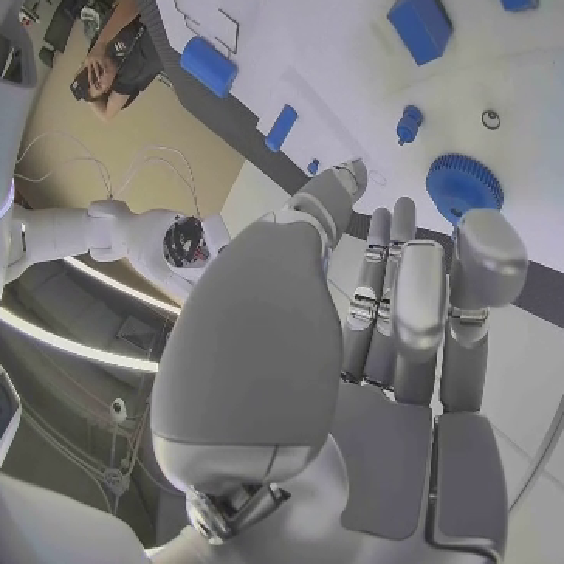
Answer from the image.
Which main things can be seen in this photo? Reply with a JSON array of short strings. ["robot hand", "robot arm", "blue gear", "blue blocks", "small ring", "white table", "person", "light strips", "cables"]
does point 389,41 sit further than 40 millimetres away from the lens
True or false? true
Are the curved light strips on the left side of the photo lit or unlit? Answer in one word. Lit
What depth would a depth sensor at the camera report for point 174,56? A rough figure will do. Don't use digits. two hundred seventy-three millimetres
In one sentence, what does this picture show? A grey and white robotic hand reaches towards a white surface scattered with blue parts, while a person in dark clothing is visible in the background.
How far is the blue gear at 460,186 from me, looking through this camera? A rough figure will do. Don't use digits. ninety-five millimetres
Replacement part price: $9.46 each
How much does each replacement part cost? Each replacement part costs $9.46.
